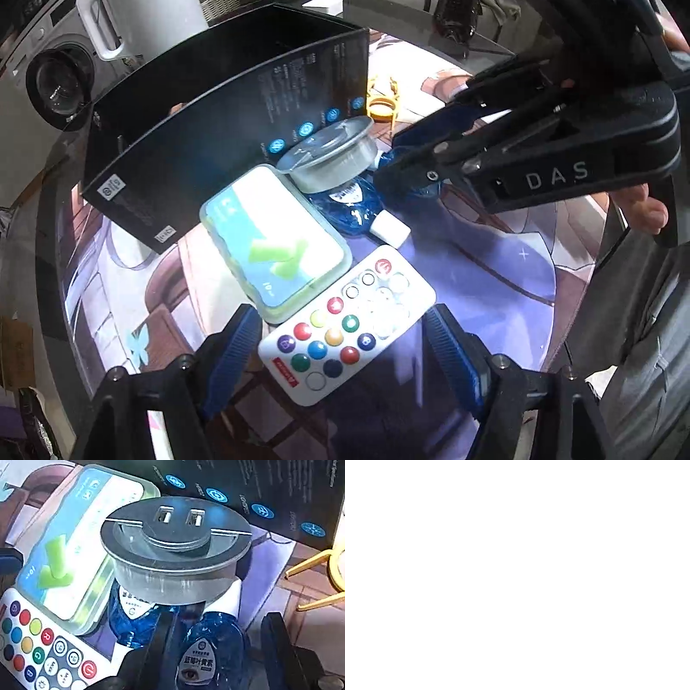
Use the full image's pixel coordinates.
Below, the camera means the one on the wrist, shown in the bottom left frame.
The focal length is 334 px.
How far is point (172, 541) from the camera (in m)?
0.118
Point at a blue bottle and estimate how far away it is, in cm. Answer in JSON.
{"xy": [205, 664], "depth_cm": 11.4}
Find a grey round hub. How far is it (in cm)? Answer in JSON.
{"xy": [175, 558], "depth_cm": 11.5}
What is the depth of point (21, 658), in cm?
13.9
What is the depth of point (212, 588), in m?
0.119
